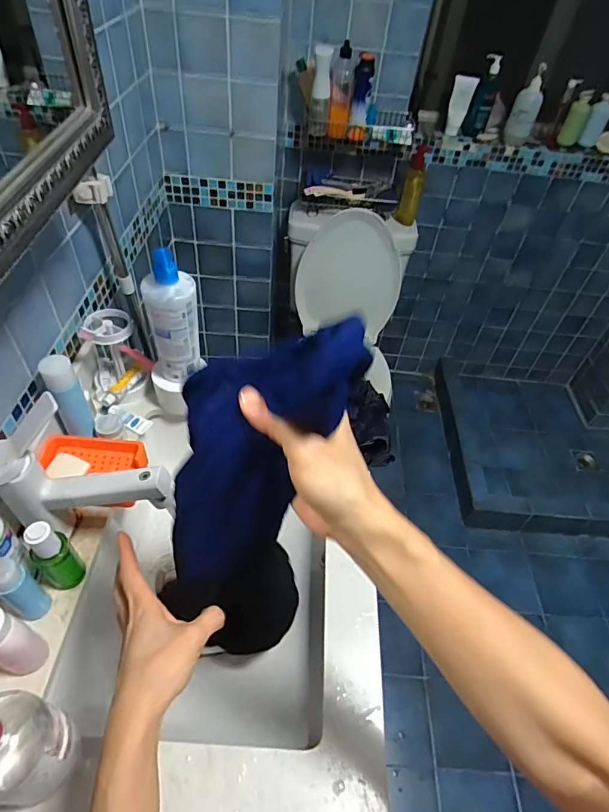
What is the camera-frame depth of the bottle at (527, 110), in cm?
134.0
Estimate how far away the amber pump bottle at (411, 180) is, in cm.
144.8
